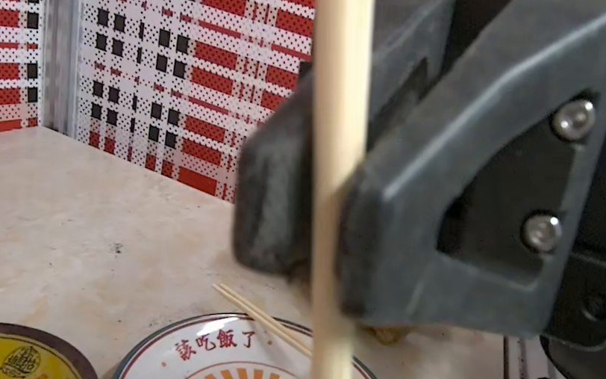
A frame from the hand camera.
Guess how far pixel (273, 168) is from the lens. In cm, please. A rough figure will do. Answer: 6 cm
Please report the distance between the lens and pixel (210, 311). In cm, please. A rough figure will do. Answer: 45 cm
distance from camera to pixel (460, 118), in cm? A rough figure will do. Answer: 7 cm
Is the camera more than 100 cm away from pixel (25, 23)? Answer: nope
